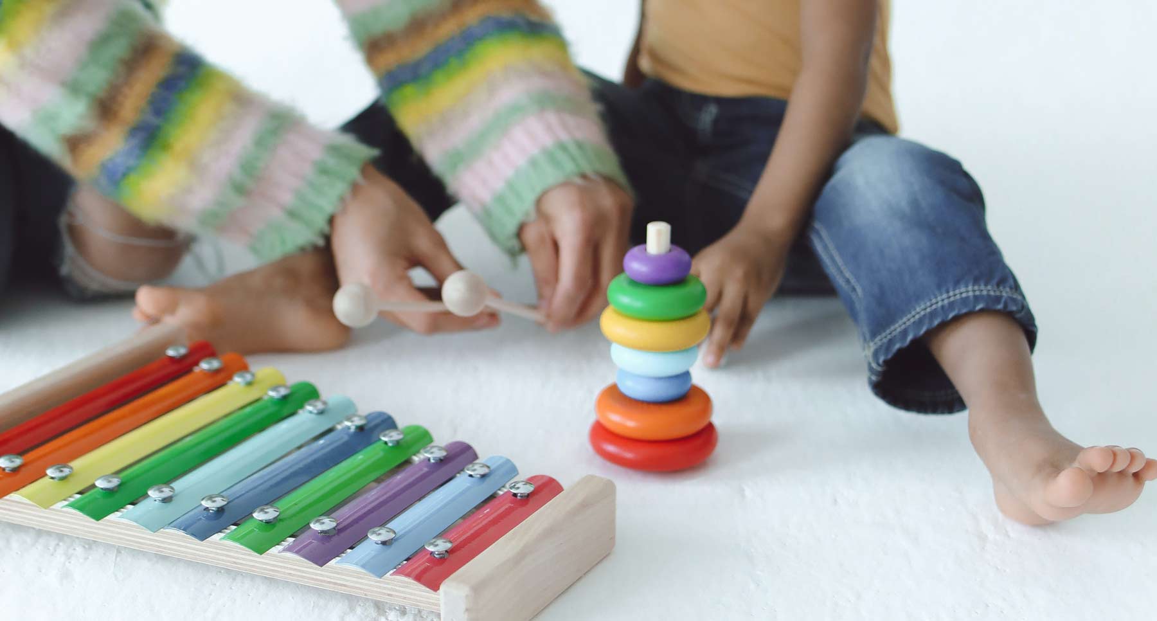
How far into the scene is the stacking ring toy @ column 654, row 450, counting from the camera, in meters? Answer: 1.028 meters
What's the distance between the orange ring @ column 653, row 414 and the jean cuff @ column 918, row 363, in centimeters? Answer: 18.0 centimeters
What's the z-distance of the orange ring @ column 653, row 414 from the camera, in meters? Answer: 1.030 meters
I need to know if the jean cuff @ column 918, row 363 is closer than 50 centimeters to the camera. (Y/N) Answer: N
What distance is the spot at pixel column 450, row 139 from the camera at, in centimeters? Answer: 124.8 centimeters
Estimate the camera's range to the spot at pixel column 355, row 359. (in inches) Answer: 47.9 inches
